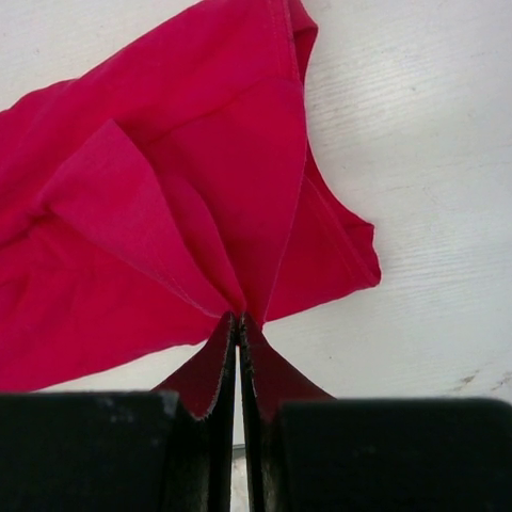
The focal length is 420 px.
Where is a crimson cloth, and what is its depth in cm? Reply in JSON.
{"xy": [107, 213], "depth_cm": 29.0}
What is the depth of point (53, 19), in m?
0.296
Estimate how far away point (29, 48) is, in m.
0.304
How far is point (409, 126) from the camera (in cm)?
26.9
